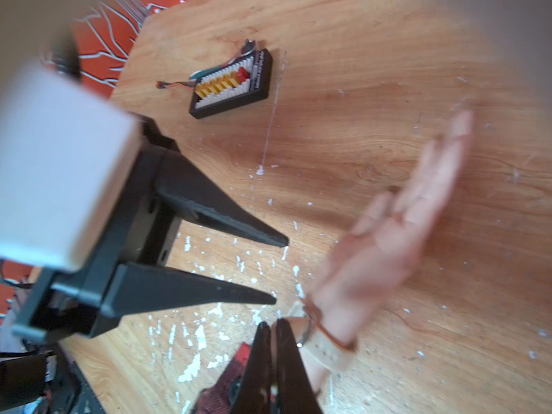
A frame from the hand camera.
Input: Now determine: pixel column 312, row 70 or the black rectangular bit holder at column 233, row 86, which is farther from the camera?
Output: the black rectangular bit holder at column 233, row 86
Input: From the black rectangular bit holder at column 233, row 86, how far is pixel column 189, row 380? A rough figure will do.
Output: ~364 millimetres
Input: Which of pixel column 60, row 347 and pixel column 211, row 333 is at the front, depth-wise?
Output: pixel column 211, row 333
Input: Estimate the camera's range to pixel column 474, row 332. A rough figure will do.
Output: ~164 millimetres
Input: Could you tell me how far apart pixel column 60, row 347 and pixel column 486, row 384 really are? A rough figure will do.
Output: ~584 millimetres
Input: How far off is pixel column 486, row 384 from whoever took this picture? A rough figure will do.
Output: ~156 millimetres
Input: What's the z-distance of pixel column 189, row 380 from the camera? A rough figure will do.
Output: ~265 millimetres
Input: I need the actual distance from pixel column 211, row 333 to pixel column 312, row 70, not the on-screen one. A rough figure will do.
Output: ~326 millimetres
